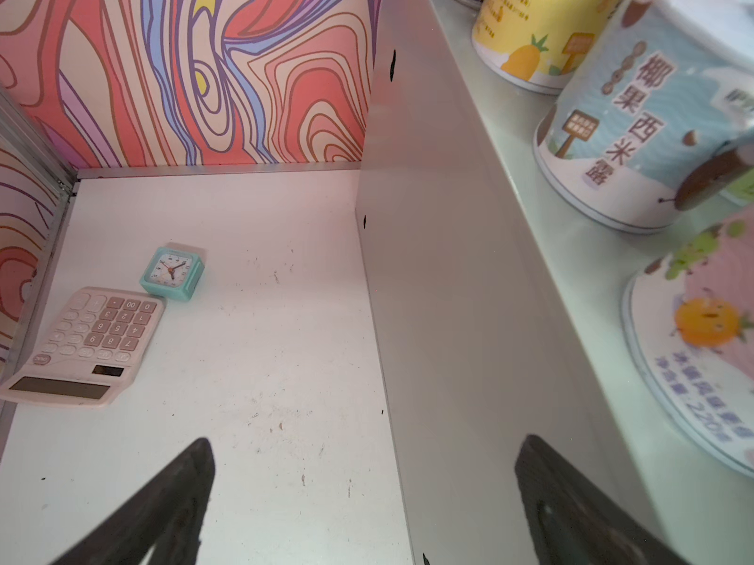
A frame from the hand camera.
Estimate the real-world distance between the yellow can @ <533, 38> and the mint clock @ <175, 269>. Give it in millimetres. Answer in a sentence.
The vector from the yellow can @ <533, 38> to the mint clock @ <175, 269> has a length of 473 mm.

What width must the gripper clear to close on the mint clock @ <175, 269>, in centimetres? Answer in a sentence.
The mint clock @ <175, 269> is roughly 7.3 cm across.

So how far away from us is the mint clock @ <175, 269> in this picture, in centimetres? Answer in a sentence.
The distance between the lens and the mint clock @ <175, 269> is 45.3 cm.

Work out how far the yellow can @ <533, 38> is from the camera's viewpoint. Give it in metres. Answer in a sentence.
The estimated depth of the yellow can @ <533, 38> from the camera is 0.160 m.

